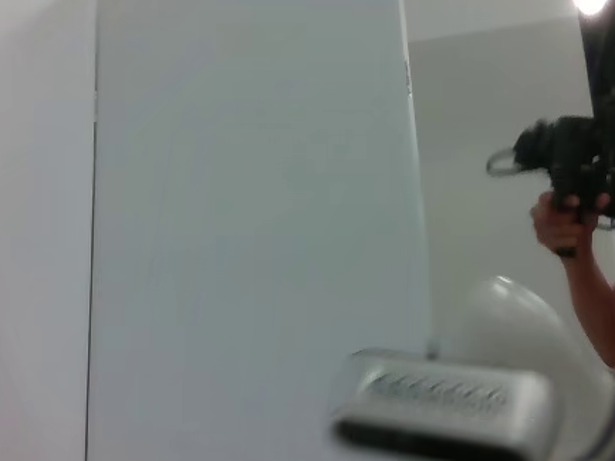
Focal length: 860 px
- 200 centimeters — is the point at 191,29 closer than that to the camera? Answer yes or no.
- yes
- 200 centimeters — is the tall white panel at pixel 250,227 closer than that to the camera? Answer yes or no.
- yes
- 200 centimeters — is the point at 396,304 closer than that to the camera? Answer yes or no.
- yes
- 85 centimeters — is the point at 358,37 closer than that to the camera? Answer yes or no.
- no
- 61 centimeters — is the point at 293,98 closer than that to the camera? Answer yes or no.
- no
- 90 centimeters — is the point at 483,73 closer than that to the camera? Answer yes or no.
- no
